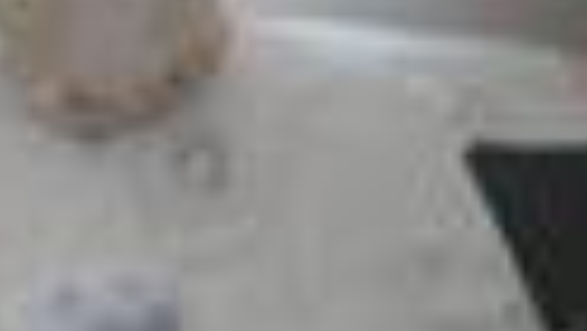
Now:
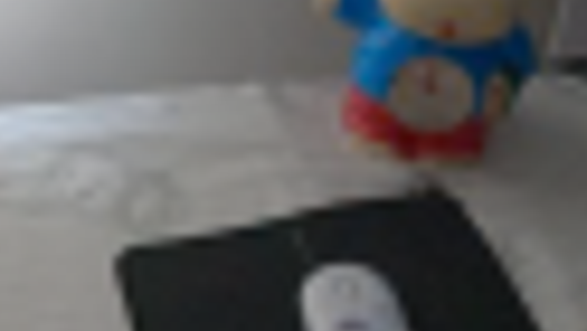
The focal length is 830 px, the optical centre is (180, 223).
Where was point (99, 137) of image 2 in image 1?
[426, 60]
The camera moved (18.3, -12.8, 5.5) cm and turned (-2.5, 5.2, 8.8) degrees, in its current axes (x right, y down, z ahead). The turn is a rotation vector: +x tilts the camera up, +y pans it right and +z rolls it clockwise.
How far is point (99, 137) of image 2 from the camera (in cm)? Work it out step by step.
In image 1: (426, 60)
Lens distortion: too large to triangulate
Estimated depth ≈ 62.6 cm
